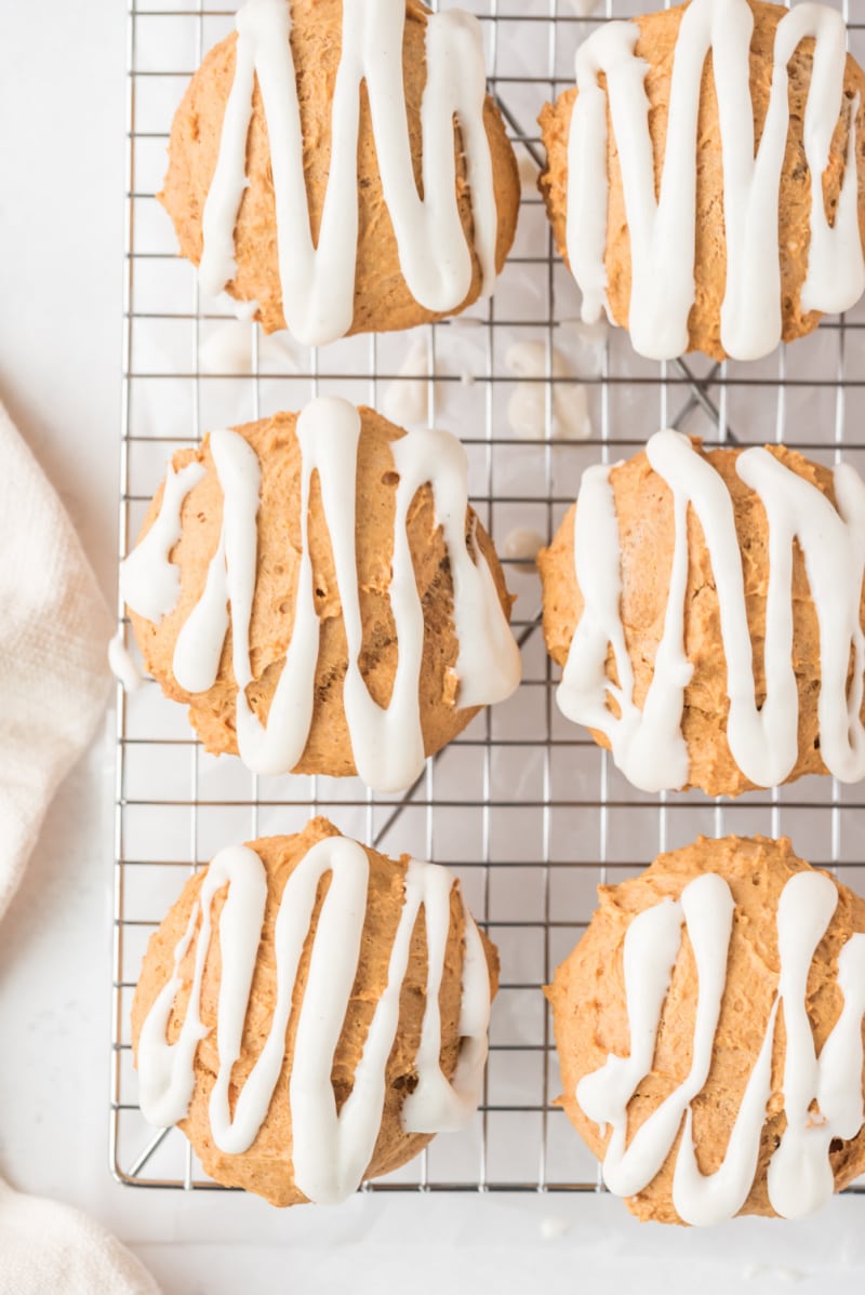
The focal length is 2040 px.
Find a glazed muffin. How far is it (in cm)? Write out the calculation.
Pixel: (322, 596)
Edges: (171, 468), (470, 717)
Size in the image = √((470 − 171)² + (717 − 468)²) = 389 px
True size ≈ 7.2 cm
Distance = focal length × true size / size in the image = 2040 × 7.2 / 389 = 37.8 cm
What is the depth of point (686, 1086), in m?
0.366
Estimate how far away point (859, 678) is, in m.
0.375
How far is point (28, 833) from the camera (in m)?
0.432
